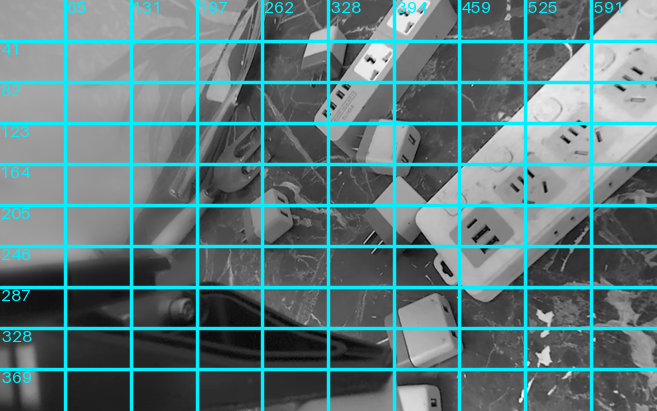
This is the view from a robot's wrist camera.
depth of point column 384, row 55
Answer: 15.5 inches.
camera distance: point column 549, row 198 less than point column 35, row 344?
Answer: No.
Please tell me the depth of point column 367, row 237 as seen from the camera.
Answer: 13.8 inches.
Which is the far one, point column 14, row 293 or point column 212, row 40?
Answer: Point column 212, row 40.
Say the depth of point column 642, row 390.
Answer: 8.0 inches.
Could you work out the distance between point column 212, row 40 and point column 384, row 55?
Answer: 17.5 inches.
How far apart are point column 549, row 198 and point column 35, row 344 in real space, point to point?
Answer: 10.2 inches.
